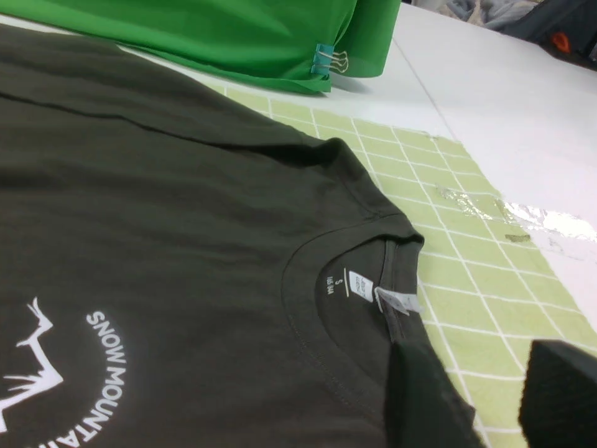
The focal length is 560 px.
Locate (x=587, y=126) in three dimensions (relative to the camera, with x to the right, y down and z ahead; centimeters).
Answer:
(45.1, -15.3, 90.6)

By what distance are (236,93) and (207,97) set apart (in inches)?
3.51

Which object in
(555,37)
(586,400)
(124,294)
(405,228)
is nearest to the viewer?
(586,400)

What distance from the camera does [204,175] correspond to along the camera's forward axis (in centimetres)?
43.4

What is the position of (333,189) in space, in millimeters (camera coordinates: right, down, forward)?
(28, -29, 468)

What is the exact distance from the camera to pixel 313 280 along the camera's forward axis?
36.6 cm

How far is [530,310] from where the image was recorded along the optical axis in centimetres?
42.1

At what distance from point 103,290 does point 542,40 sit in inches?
58.32

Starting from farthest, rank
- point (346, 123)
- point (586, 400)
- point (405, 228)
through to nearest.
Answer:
point (346, 123) → point (405, 228) → point (586, 400)

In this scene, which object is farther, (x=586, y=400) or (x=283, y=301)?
(x=283, y=301)

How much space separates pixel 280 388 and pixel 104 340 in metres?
0.094

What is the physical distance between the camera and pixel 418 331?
352mm

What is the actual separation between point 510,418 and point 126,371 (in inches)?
8.43

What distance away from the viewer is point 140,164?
419 millimetres

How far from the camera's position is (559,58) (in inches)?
54.51

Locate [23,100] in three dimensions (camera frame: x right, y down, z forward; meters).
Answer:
(-0.217, -0.097, 0.441)

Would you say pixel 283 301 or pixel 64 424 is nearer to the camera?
pixel 64 424

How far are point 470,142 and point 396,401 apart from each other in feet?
2.076

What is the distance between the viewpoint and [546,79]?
1.120 meters

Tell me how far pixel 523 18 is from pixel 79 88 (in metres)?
1.334

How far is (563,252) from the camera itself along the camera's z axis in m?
0.514

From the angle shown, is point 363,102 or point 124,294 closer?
point 124,294

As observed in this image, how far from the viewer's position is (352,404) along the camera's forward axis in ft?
0.972
